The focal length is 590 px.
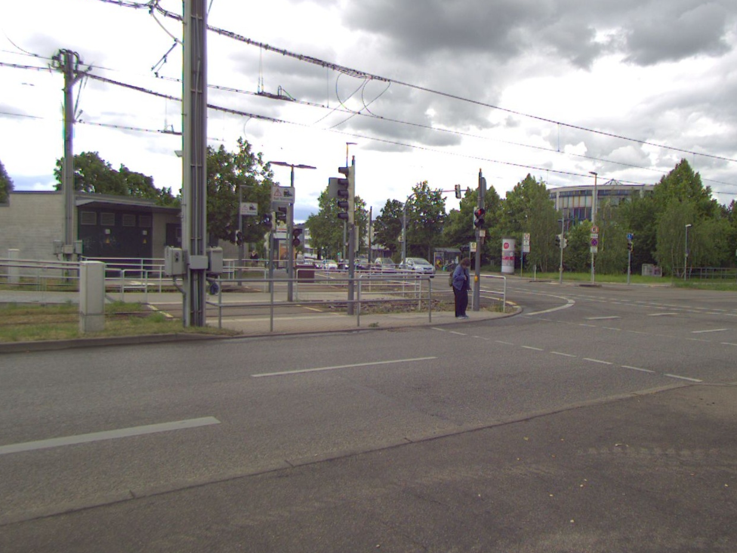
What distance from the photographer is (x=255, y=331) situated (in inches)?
429

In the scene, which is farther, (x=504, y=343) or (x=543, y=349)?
(x=504, y=343)

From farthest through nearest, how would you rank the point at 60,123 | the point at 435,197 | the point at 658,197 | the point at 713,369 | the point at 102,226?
the point at 435,197, the point at 658,197, the point at 102,226, the point at 60,123, the point at 713,369

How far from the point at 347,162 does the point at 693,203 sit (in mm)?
60620

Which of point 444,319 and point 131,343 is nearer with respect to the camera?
point 131,343

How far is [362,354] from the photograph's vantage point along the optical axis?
8.70 m

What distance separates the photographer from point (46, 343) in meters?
9.09

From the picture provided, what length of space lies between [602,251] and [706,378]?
167 ft

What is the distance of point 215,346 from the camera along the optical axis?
9.34 m

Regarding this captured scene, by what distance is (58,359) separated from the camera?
794 cm

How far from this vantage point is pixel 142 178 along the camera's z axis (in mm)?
60464

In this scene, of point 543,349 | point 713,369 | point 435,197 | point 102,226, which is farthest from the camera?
point 435,197

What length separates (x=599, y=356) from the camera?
29.2 ft

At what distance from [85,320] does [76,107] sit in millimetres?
12634

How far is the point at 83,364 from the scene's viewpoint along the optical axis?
778 centimetres

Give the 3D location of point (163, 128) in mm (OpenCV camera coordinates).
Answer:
(-7460, -5175, 21427)

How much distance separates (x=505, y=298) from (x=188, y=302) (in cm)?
1250

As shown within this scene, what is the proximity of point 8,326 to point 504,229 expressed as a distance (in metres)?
69.3

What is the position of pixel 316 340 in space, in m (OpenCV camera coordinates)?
(-0.89, 1.04, 10.15)

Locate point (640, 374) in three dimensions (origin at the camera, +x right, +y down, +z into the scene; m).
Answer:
(3.53, 1.22, 7.58)

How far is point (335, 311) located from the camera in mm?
14881

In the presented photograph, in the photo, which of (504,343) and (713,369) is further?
(504,343)

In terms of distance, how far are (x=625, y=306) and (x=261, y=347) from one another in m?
13.6
